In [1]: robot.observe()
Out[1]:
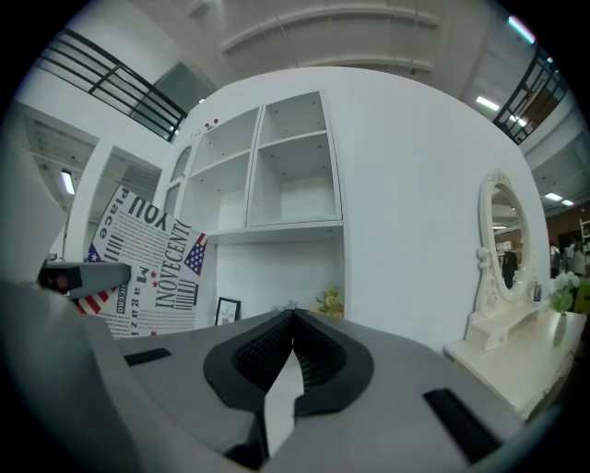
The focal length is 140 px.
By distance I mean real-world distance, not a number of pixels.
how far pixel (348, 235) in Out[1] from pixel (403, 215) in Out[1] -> About 39.3 centimeters
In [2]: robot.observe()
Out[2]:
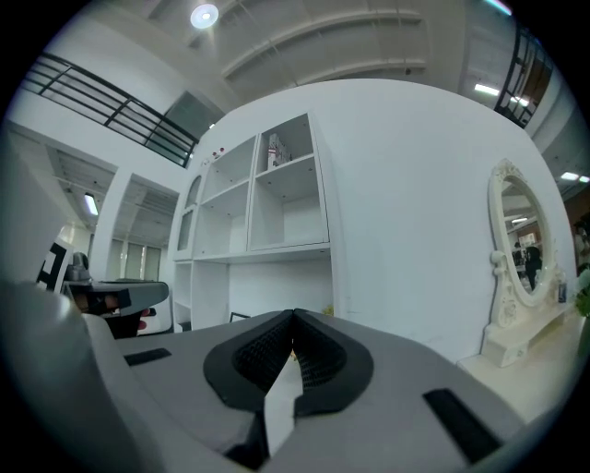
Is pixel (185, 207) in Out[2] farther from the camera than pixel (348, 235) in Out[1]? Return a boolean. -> True
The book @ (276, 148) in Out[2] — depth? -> About 56.8 centimeters
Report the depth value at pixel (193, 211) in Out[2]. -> About 71.1 centimeters
